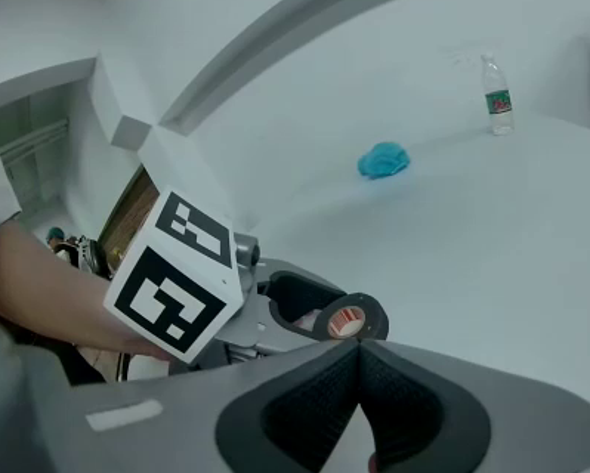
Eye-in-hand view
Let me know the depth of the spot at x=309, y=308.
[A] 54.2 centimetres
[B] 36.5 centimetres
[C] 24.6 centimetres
C
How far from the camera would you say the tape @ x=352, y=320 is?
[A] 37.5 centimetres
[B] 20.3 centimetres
B
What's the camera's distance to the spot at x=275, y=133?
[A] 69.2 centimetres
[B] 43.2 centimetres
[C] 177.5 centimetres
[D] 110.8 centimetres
D
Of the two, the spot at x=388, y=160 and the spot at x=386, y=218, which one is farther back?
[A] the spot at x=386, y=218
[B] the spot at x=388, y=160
B
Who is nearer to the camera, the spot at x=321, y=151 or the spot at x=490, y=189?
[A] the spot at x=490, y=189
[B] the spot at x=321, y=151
A
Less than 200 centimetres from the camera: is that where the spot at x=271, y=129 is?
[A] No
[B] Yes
B
